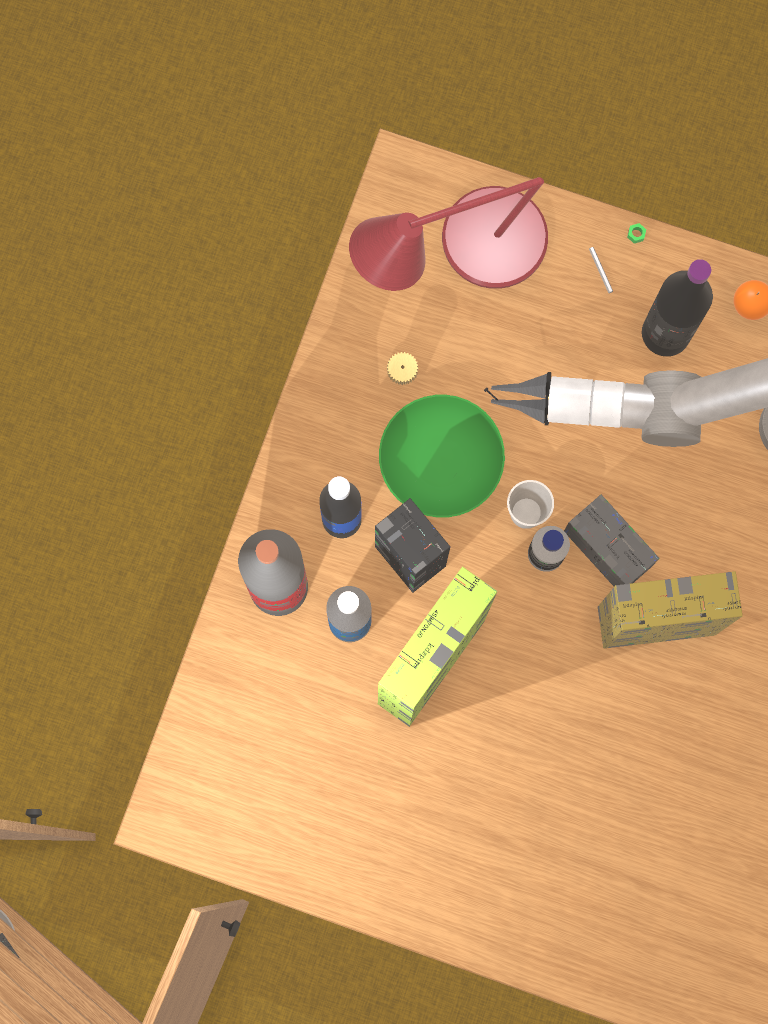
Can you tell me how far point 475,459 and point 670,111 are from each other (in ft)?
4.46

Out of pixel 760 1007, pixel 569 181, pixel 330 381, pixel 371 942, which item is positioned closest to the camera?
pixel 760 1007

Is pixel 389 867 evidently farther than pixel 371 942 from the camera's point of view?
No

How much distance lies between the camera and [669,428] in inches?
103.75

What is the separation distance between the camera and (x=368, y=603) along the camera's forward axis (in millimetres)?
2605

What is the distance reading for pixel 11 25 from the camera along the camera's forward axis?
385.1cm

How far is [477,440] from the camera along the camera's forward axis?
2785mm

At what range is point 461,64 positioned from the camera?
151.19 inches

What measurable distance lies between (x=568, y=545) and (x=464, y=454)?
22.7 cm

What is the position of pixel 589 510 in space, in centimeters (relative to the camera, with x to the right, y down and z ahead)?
(30.1, -0.2, 270.2)

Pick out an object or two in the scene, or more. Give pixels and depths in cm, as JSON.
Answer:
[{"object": "box", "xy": [411, 545], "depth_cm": 259.0}]

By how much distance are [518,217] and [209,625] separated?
787 mm

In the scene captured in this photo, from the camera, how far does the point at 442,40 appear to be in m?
3.85

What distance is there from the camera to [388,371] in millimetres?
2801

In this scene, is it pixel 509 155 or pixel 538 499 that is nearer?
pixel 538 499

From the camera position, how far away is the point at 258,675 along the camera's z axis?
8.948 ft

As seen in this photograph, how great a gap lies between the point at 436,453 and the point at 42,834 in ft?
2.94

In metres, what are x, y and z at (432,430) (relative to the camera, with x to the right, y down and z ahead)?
(0.074, -0.124, 2.795)
